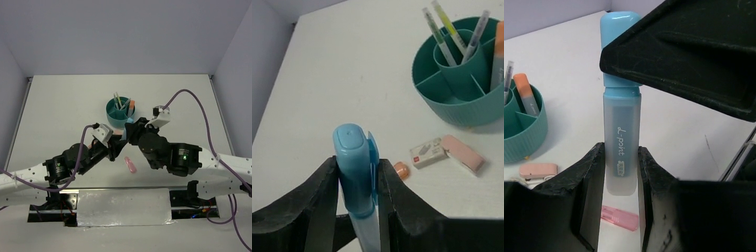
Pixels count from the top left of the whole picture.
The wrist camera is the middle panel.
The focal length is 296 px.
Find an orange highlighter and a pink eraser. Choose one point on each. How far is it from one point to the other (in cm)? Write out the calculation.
Orange highlighter: pixel (503, 45), depth ≈ 38.1 cm
Pink eraser: pixel (462, 154), depth ≈ 41.6 cm
Gap across the image ≈ 15.1 cm
Depth gap = 41.6 - 38.1 = 3.5 cm
Straight-line distance = √(gap across the image² + depth gap²) = √(15.1² + 3.5²) = 15.5 cm
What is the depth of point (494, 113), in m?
0.409
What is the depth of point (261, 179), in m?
0.670
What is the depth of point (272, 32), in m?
0.878
